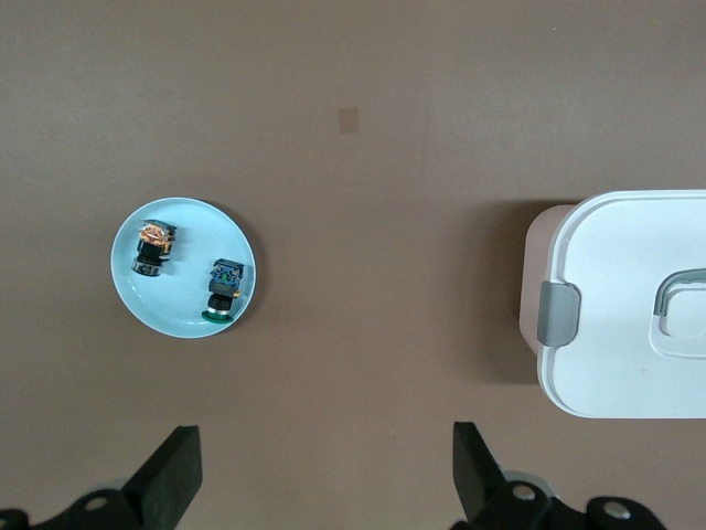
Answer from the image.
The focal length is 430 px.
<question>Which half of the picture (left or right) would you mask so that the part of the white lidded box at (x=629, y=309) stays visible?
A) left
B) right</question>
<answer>A) left</answer>
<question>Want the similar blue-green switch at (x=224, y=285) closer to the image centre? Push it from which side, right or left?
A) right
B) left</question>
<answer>B) left</answer>
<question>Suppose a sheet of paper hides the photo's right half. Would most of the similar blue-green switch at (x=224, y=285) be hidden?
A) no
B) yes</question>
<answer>A) no</answer>
